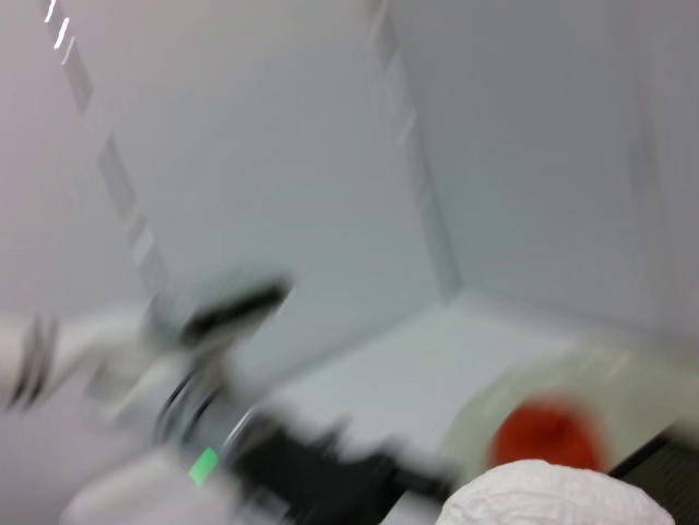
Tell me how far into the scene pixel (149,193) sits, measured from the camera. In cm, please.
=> Close to 85.7 cm.
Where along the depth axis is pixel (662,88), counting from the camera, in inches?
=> Around 23.6 in.
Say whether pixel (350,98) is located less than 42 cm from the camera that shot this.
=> No.
